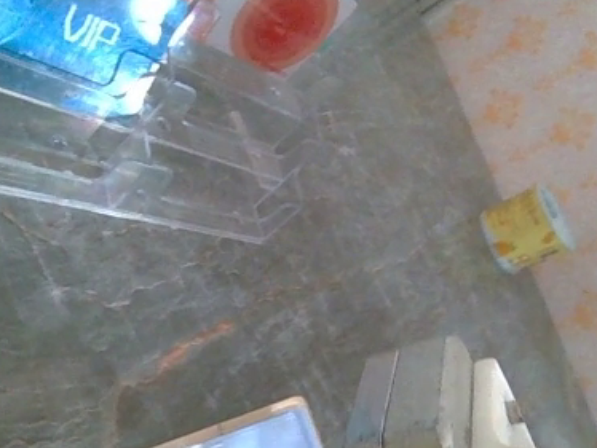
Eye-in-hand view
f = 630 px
open gripper how much for the small yellow roll? Answer in a sentence. A gripper closing on the small yellow roll needs an opening of about 3.1 inches.
Based on this photo, what's the distance between the red circle at (x=289, y=15) and the small yellow roll at (x=527, y=230)? Answer in a sentence. The small yellow roll at (x=527, y=230) lies at a distance from the red circle at (x=289, y=15) of about 16.2 inches.
From the camera, how far is the blue credit card at (x=5, y=2)? Answer in a sentence. The depth of the blue credit card at (x=5, y=2) is 7.7 inches.
